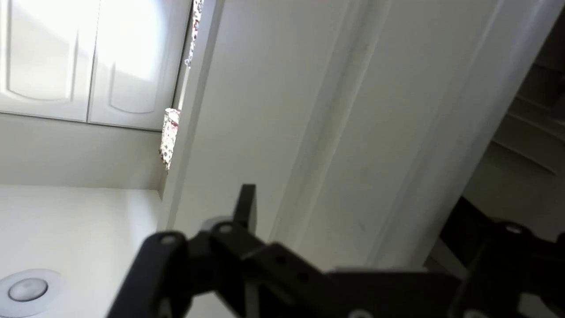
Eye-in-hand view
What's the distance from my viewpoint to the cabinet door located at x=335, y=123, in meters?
about 0.174 m
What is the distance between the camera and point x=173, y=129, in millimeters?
about 1391 mm
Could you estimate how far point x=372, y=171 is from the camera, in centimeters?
about 15.3 cm
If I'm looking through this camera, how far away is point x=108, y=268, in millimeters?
about 1219 mm
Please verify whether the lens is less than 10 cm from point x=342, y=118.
no
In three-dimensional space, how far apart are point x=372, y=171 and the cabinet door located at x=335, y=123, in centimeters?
about 3.6 cm
